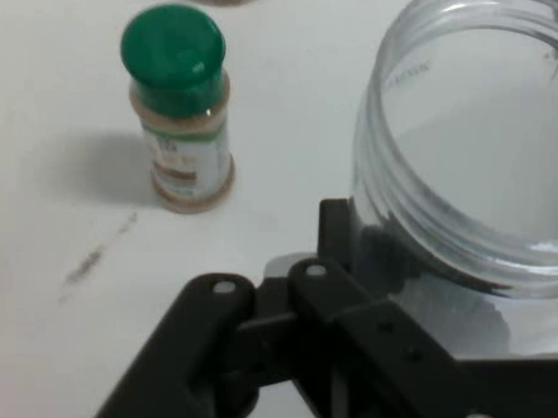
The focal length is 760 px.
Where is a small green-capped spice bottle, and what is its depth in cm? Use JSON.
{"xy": [171, 46], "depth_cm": 26.7}
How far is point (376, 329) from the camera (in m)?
0.116
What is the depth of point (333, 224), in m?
0.177
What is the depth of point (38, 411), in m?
0.300
